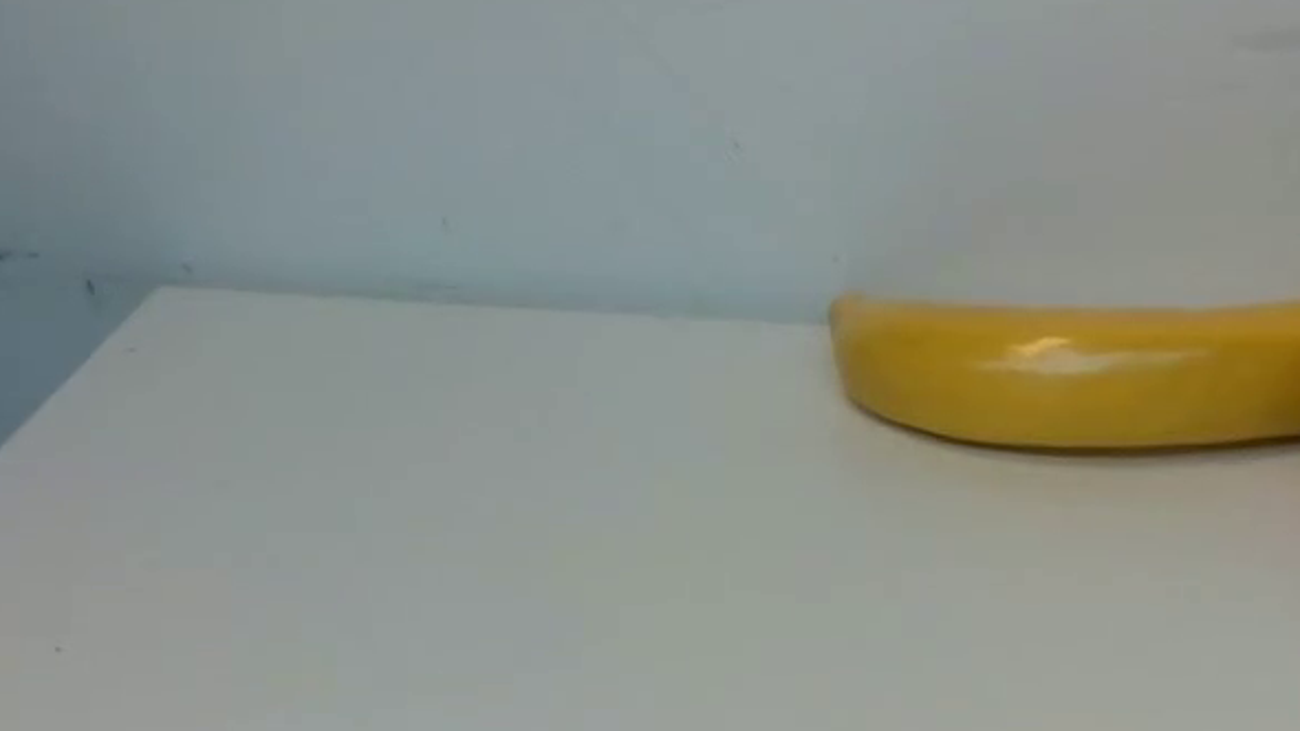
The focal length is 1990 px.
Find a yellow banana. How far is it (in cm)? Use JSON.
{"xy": [1005, 377], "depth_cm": 49.5}
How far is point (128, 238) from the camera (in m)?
0.622
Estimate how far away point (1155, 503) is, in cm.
49.4
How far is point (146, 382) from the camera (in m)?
0.544
